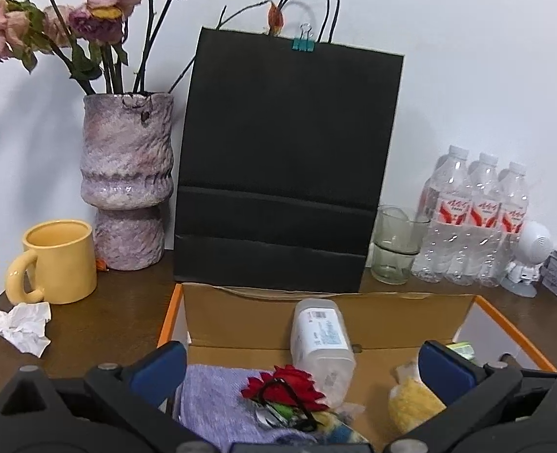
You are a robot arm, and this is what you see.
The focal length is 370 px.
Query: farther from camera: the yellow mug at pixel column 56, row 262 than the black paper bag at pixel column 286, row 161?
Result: nope
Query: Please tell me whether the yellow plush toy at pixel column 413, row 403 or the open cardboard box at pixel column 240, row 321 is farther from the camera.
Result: the open cardboard box
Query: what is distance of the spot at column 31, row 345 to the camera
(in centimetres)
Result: 28.4 centimeters
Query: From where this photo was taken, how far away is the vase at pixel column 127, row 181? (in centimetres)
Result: 42.6 centimeters
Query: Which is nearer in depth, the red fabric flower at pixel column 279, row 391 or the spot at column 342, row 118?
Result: the red fabric flower at pixel column 279, row 391
